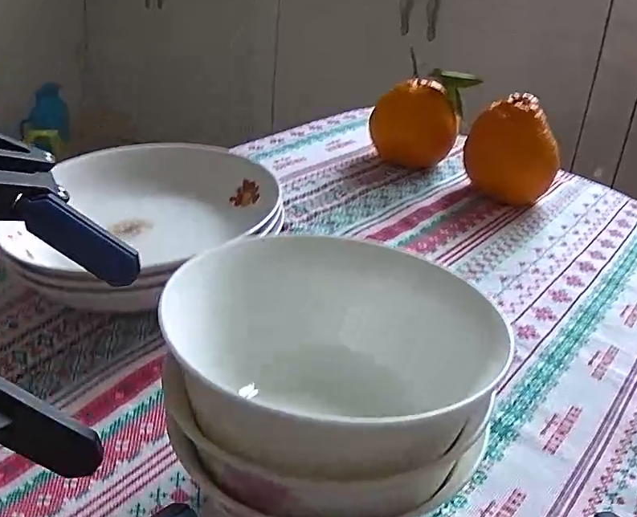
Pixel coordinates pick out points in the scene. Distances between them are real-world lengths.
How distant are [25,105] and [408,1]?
126.0cm

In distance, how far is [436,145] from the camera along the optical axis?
1.701 ft

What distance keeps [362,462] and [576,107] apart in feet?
3.492

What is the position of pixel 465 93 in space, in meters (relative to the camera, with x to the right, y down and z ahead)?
(0.285, -0.342, 1.160)

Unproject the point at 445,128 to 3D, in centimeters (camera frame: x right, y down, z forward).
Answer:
(10.8, -11.7, 51.3)

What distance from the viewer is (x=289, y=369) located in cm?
20.7

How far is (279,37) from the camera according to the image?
138.5 cm

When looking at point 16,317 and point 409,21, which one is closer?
point 16,317

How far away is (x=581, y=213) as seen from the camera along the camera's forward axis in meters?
0.490

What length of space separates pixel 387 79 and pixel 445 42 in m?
0.160

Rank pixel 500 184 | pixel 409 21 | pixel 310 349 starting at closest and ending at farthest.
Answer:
pixel 310 349 < pixel 500 184 < pixel 409 21

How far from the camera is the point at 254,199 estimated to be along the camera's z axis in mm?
389

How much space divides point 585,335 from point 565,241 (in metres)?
0.127

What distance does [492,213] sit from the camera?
1.540ft

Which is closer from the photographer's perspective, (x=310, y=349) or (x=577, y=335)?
(x=310, y=349)

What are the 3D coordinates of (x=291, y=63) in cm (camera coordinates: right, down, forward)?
(-7.4, -47.3, 139.7)

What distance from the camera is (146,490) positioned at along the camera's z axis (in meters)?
0.227

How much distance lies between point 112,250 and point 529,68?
101.7cm

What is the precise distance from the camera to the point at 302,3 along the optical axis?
4.297 feet

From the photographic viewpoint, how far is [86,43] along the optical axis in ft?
6.023

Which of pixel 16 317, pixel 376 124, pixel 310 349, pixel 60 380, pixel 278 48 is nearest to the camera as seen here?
pixel 310 349

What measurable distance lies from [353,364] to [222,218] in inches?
8.42
